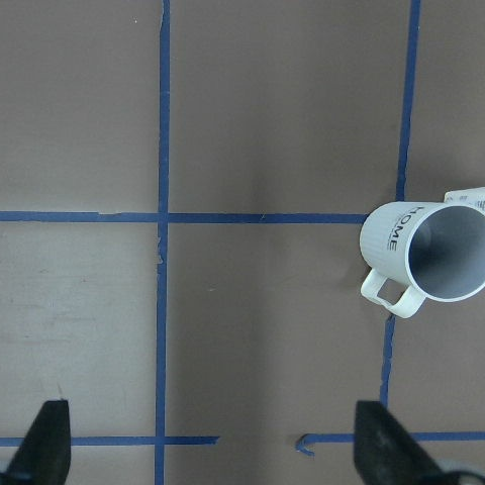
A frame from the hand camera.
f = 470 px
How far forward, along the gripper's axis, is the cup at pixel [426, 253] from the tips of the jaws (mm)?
approx. 313 millimeters
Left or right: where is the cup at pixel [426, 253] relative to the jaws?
right
